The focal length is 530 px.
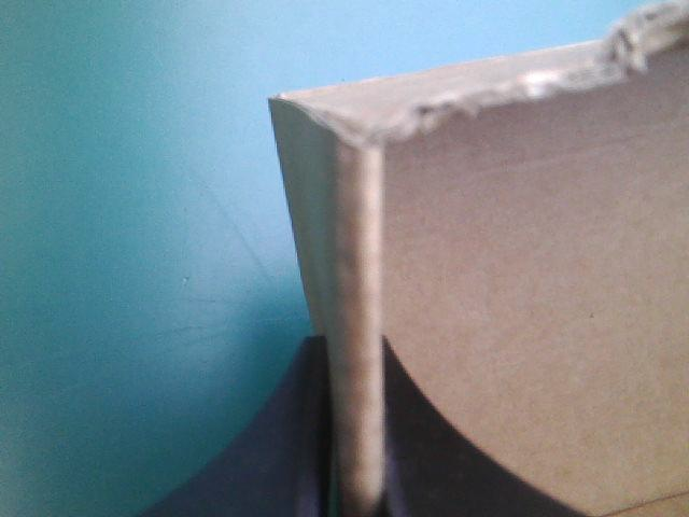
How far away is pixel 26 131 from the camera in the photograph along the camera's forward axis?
279 millimetres

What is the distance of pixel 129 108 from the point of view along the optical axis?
296mm

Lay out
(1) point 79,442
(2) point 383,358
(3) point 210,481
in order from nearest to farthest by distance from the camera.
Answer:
(3) point 210,481
(2) point 383,358
(1) point 79,442

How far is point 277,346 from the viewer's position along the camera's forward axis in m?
0.276

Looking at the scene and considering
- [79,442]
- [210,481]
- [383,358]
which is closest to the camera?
[210,481]

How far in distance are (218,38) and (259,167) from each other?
8.7 centimetres

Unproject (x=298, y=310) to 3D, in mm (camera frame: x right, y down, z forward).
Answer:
(-23, 42, 284)

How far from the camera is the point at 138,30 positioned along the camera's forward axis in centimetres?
31.1

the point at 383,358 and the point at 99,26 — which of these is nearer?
the point at 383,358

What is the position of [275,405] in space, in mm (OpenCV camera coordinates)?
(-11, 28, 87)

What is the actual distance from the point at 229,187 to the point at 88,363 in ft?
0.367

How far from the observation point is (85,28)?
0.304 m

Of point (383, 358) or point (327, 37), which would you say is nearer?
point (383, 358)

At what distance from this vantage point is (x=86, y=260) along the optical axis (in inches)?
10.55

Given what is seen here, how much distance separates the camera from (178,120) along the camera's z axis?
0.300 meters

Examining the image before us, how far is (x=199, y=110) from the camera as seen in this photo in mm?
305

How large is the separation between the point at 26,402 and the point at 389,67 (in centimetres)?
26.8

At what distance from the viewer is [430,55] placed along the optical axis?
34.7 cm

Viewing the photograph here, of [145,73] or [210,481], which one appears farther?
[145,73]

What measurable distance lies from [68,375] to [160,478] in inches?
2.55

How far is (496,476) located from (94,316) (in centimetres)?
24.0

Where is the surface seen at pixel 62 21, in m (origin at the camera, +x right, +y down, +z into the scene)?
(-0.156, -0.118, 0.302)

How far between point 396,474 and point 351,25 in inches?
12.59
